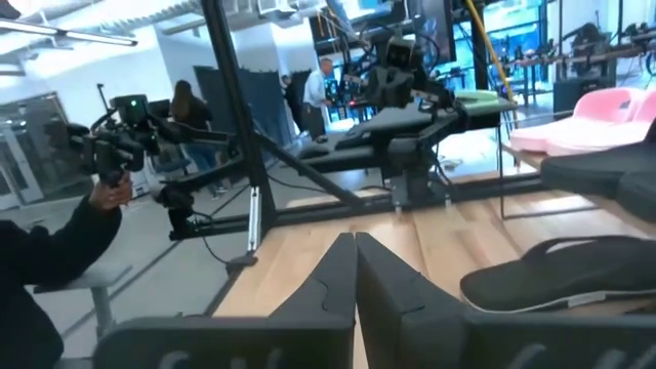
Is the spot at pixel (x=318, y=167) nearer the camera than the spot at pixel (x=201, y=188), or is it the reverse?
the spot at pixel (x=201, y=188)

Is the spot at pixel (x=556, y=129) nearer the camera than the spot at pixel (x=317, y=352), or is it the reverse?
the spot at pixel (x=317, y=352)

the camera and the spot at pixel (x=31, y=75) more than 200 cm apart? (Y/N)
Y

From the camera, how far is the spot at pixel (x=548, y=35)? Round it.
423 cm

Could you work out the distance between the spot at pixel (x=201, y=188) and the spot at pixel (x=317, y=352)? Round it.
92 cm

